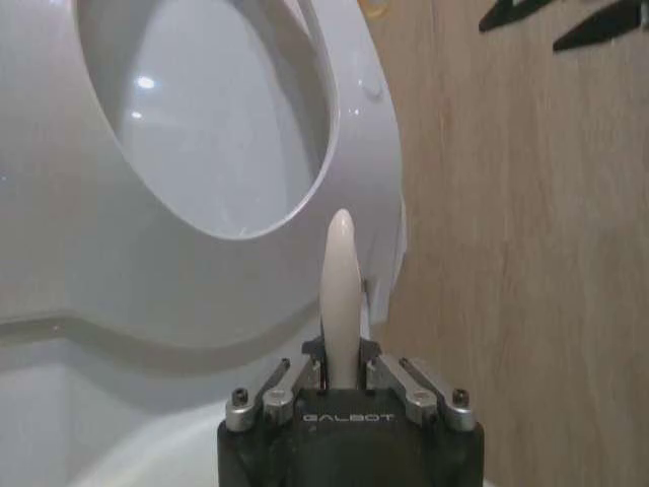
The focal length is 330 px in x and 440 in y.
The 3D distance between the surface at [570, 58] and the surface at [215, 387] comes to 25 inches.
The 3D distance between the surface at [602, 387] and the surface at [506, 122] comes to 14 inches.
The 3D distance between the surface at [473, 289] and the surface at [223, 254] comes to 22 inches.
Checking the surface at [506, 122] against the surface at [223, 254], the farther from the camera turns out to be the surface at [506, 122].
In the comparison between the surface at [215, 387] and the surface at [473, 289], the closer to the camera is the surface at [215, 387].
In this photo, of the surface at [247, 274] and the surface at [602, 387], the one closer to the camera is the surface at [247, 274].
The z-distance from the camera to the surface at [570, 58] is 21 inches.
